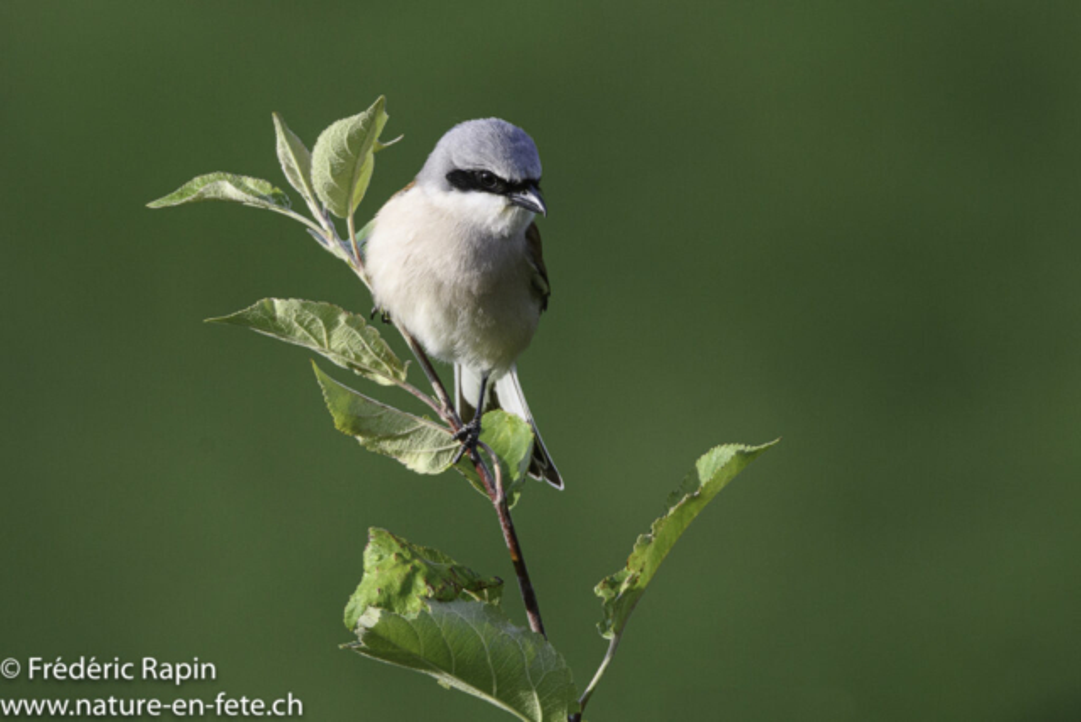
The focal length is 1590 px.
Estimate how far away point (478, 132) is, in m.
0.551
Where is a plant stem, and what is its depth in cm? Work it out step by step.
Position in the image: (473, 457)
Endpoints: (348, 220), (544, 636)
Span in pixels = √((544 - 348)² + (636 - 220)²) = 460 px
Actual span ≈ 12.2 cm
Distance from the camera = focal length · actual span / span in pixels = 1590 · 12.2 / 460 = 42.2 cm
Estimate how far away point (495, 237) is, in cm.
60.7
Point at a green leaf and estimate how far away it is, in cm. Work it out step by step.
Position in the image: (323, 335)
Endpoints: (208, 318), (404, 366)
Span in pixels = √((404 - 208)² + (366 - 318)²) = 202 px
Actual span ≈ 5.6 cm
Distance from the camera = focal length · actual span / span in pixels = 1590 · 5.6 / 202 = 44.1 cm
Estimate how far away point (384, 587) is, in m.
0.396
